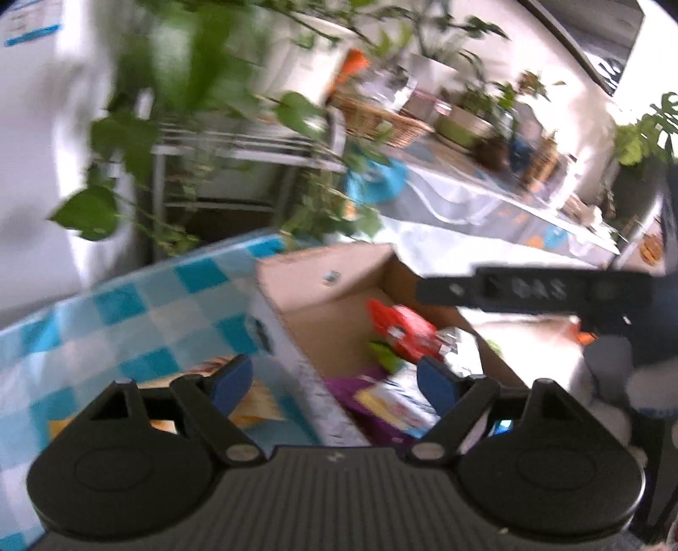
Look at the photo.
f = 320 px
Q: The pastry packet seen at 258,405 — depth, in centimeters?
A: 22.2 cm.
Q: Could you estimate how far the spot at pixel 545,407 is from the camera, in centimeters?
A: 7.3 cm.
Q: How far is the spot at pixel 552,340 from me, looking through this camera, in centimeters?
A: 100.4 cm.
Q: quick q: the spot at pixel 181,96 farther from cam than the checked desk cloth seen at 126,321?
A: Nope.
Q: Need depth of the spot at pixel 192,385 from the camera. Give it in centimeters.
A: 9.1 cm.
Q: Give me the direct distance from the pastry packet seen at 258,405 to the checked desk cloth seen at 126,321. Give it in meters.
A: 0.185 m.
